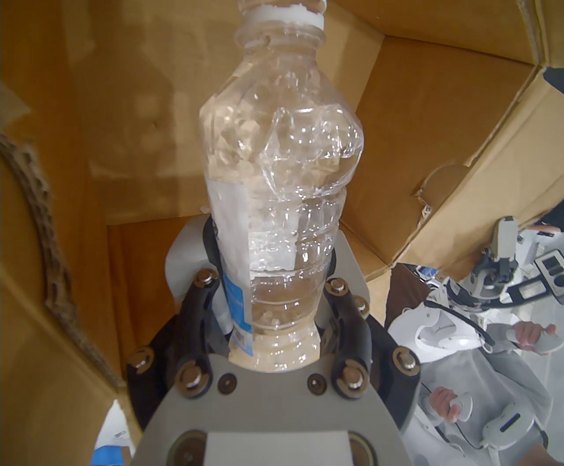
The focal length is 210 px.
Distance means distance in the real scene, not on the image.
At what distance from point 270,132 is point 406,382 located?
87 millimetres

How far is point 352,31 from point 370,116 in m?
0.09

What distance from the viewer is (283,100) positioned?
6.3 cm

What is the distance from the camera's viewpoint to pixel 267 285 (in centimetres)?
9.0

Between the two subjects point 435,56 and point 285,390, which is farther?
point 435,56

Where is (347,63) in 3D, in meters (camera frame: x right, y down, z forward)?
(0.081, -0.189, 0.222)

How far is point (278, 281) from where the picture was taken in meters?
0.09

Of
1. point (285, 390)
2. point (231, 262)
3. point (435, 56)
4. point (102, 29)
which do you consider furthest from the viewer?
point (435, 56)

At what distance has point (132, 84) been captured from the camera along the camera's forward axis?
0.499 feet

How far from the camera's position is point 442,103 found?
183mm

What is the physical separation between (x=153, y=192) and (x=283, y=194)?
0.19 meters

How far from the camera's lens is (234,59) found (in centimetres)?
17.1

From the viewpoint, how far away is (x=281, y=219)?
78mm

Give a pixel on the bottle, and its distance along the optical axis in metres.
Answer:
[277,155], 0.067 metres

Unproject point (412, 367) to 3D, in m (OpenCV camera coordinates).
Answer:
(0.044, 0.042, 0.065)

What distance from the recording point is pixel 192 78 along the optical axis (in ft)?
0.55

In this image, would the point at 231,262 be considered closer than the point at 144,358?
No

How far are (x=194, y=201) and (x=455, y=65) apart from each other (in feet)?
0.93
